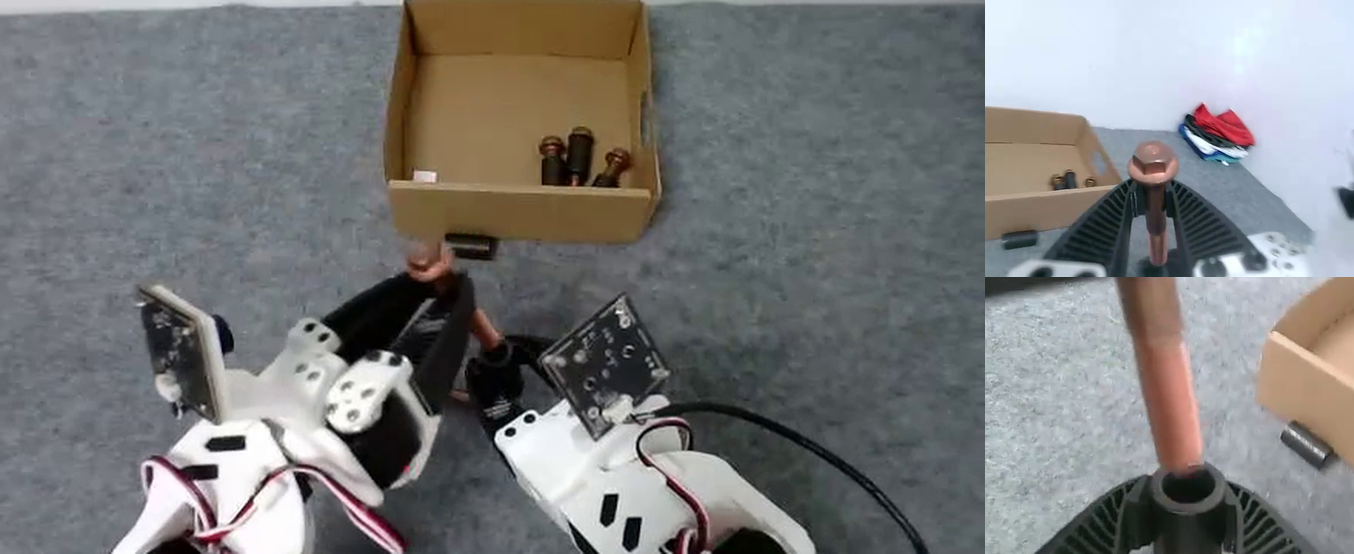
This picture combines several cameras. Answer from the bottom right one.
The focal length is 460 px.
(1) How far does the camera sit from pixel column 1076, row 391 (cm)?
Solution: 35.7
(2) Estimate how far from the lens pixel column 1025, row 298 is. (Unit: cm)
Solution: 42.4
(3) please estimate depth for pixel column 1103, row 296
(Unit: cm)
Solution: 42.5
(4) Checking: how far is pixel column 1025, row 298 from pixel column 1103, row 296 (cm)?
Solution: 6.7
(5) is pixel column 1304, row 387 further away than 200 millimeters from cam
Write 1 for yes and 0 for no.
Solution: 1
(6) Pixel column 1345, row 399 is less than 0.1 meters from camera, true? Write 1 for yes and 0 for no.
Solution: 0
